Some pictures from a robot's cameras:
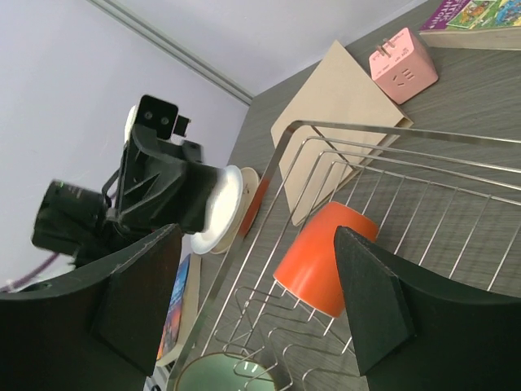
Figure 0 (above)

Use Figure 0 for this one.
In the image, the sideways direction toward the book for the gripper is right.
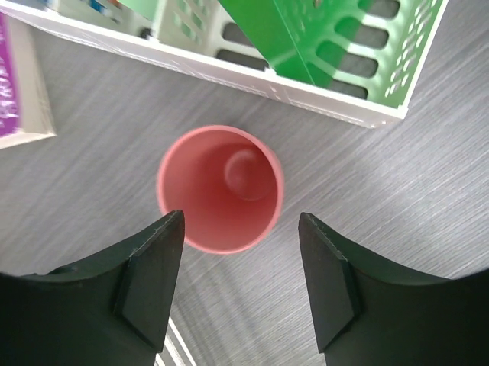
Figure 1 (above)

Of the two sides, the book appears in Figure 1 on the left.
